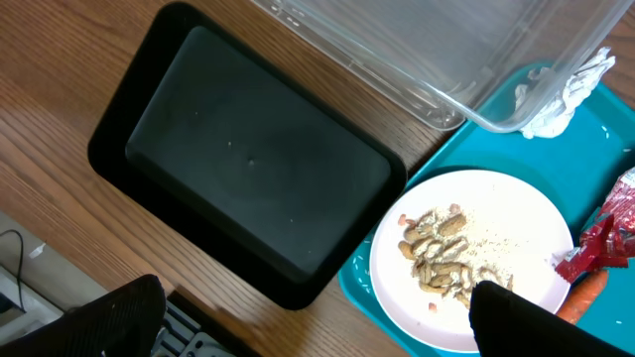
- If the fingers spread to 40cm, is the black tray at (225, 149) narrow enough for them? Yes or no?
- yes
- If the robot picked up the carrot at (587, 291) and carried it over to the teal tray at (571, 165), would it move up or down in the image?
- up
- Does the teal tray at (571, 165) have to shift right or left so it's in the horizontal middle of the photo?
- left
